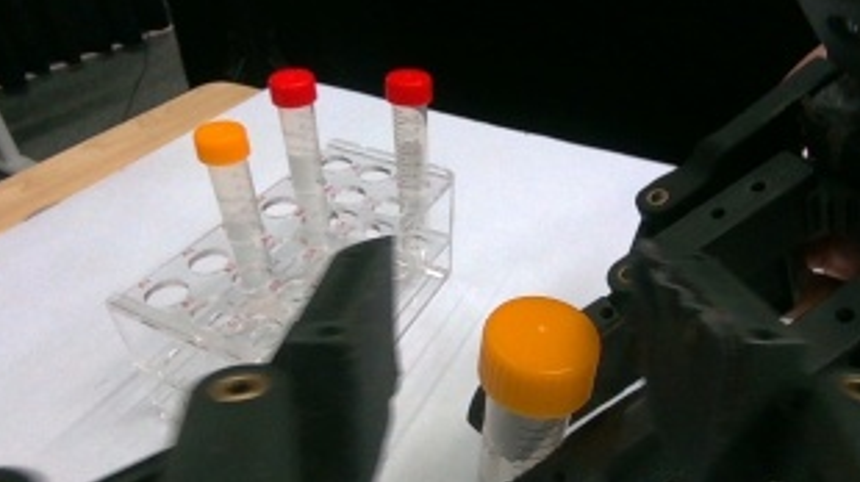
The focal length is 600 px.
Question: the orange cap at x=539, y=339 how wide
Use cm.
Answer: 2.0

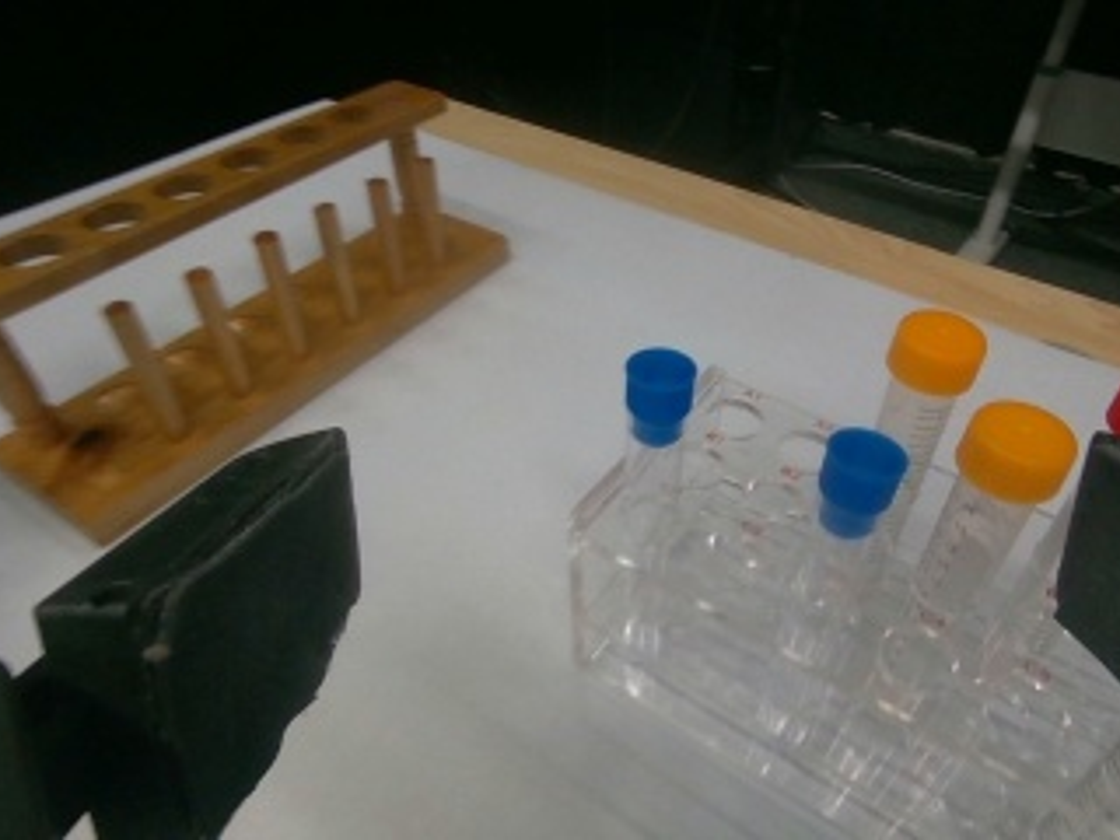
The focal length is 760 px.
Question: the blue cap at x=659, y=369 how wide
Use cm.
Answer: 1.4

